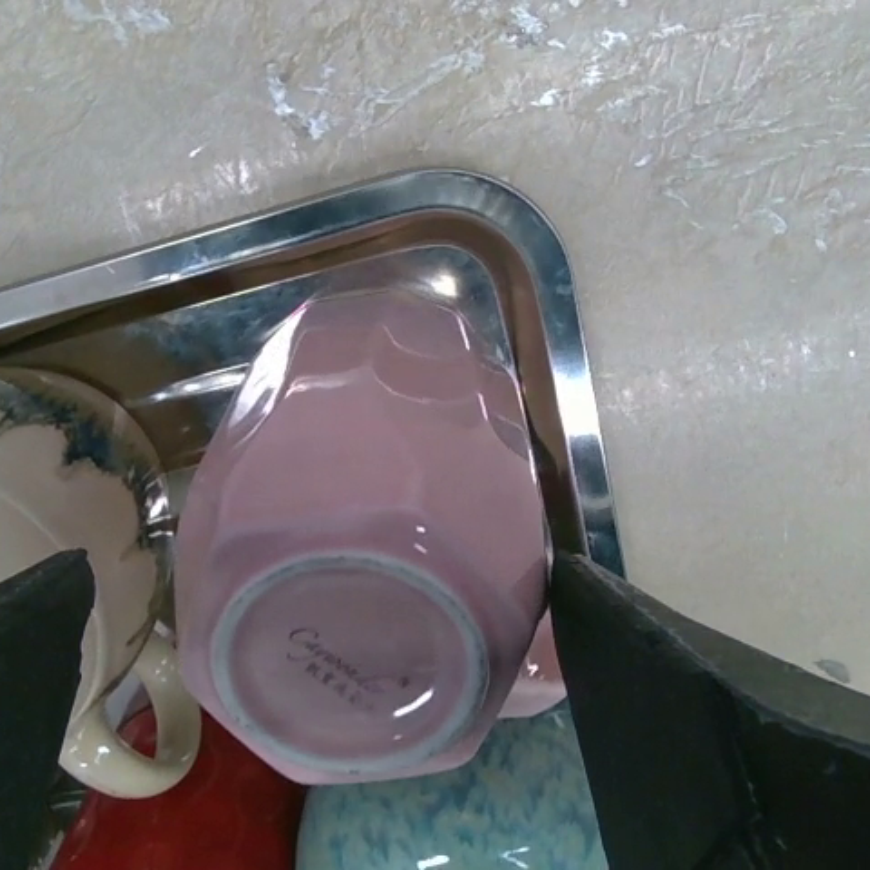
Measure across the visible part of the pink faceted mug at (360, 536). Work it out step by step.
Physical size ≈ 6.7 cm
Opposite edges: (176, 551), (545, 521)
Apparent size = √((545 - 176)² + (551 - 521)²) = 370 px
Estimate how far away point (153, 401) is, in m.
0.237
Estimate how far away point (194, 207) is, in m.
0.213
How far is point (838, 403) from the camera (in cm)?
22.2
